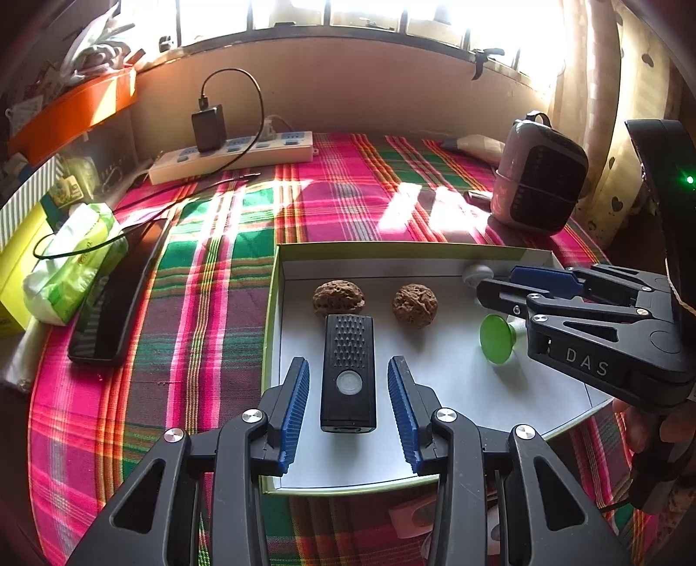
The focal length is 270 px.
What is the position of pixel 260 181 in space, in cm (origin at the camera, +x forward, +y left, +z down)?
(29.3, 10.6, -13.9)

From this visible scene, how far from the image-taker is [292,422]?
82 millimetres

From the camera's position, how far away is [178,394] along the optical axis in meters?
0.14

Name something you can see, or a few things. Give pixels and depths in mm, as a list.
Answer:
- green-and-white spool [498,339]: 152 mm
- heater [539,174]: 209 mm
- white tray [478,395]: 149 mm
- black flashlight [348,374]: 132 mm
- power strip [230,156]: 305 mm
- plaid bench [209,304]: 180 mm

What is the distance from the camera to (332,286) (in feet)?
0.52

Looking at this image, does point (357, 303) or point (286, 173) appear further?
point (286, 173)

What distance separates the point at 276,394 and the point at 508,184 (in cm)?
29.1

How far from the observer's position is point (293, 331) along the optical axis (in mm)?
169

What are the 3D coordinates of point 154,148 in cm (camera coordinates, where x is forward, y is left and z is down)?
(37.1, 38.7, -29.5)

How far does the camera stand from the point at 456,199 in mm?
299

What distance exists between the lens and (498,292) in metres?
0.14

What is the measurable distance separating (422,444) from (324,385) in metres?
0.07

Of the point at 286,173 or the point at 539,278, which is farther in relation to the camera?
the point at 286,173

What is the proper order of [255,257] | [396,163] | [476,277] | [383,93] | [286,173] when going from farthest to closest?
[383,93] > [396,163] > [286,173] > [255,257] > [476,277]

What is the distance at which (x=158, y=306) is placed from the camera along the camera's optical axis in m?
0.17

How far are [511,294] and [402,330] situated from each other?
0.07 m

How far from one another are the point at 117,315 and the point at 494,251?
0.31 m

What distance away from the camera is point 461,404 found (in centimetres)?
14.5
